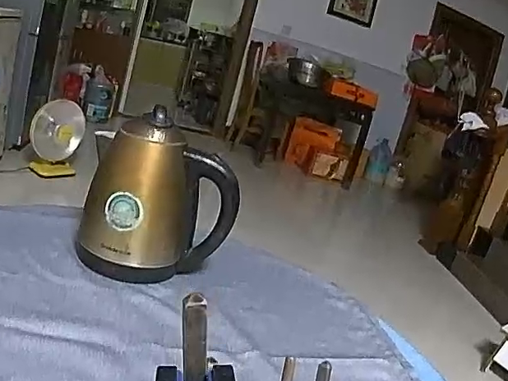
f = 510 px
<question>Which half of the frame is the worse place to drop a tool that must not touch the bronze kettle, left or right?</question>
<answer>Left.</answer>
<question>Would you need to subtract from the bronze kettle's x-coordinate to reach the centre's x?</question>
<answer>No.</answer>
